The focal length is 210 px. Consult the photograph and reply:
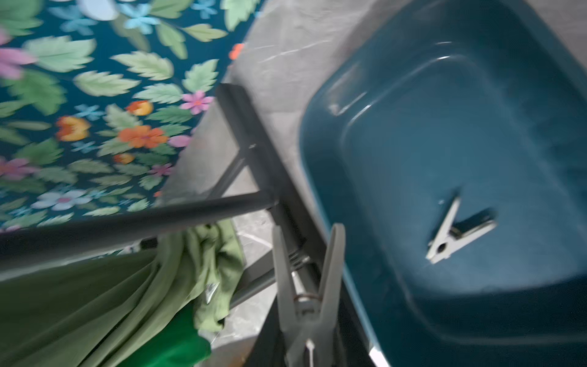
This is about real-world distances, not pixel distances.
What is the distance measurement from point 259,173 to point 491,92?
23.5 centimetres

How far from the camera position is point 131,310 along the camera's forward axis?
27.4cm

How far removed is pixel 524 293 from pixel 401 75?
18.4cm

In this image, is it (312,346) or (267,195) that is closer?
(312,346)

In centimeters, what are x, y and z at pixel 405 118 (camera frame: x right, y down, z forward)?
(9.5, -5.2, 19.1)

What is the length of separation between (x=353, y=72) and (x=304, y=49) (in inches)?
5.06

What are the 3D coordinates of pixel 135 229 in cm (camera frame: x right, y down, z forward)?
(-11.3, 3.2, 13.8)

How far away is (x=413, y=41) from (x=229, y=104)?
0.803 ft

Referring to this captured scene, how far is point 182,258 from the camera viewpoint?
371mm

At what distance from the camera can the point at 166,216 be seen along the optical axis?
15.8cm

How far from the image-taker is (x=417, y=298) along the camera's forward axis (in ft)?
0.632

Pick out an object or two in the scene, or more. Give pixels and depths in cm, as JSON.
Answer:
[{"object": "teal bin", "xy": [444, 127], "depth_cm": 17.4}, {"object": "held grey clothespin", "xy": [331, 286], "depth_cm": 7.3}]

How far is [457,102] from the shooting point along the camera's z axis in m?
0.167

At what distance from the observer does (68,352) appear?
215 millimetres

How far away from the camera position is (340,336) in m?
0.063

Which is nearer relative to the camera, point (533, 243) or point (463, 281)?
point (533, 243)

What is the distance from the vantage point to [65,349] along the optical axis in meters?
0.214

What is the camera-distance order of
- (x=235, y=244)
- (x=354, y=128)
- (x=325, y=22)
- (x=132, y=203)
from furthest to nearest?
(x=132, y=203) → (x=235, y=244) → (x=325, y=22) → (x=354, y=128)
